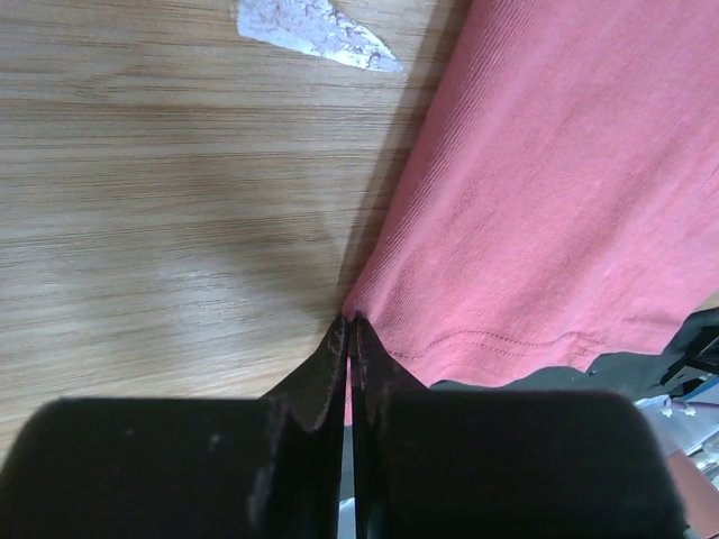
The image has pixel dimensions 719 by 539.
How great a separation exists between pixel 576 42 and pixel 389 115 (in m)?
0.050

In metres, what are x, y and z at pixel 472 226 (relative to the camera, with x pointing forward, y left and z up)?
(0.135, -0.034, 0.014)

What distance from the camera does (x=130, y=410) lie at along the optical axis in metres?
0.033

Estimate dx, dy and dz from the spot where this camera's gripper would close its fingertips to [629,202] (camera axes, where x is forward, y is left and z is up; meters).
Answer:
(0.004, -0.098, 0.043)

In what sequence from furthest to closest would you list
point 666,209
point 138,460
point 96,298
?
1. point 666,209
2. point 96,298
3. point 138,460

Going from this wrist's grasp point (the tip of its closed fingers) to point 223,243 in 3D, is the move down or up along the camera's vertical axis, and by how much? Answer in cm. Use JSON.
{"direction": "up", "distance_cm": 2.5}

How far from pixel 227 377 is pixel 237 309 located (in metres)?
0.034

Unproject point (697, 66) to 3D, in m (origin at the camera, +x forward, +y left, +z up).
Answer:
(0.124, -0.096, 0.058)

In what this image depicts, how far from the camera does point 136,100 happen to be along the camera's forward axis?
8.1cm

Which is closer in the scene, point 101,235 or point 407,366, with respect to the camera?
point 101,235

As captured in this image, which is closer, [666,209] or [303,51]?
[303,51]

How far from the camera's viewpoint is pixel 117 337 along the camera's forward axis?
0.119 m

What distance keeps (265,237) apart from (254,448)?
0.087 metres

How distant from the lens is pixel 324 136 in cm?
10.0

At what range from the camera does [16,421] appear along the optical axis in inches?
4.99

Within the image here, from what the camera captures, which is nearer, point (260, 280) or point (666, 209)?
point (260, 280)

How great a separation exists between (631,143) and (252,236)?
119mm

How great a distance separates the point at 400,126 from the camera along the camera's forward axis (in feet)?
0.346

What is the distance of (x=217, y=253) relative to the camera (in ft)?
0.366

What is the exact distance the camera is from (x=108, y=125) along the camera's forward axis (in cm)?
8.2

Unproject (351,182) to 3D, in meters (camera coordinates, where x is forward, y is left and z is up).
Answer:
(0.112, 0.002, 0.023)

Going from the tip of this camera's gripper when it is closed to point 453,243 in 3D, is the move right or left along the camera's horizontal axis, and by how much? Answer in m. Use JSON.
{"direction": "right", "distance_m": 0.032}

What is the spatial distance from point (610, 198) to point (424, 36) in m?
0.095

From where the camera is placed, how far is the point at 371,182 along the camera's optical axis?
114mm

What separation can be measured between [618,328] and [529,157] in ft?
0.439

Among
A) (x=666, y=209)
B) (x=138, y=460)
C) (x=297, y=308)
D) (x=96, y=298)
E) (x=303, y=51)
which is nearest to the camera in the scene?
(x=138, y=460)

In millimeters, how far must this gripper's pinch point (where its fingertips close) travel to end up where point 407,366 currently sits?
35
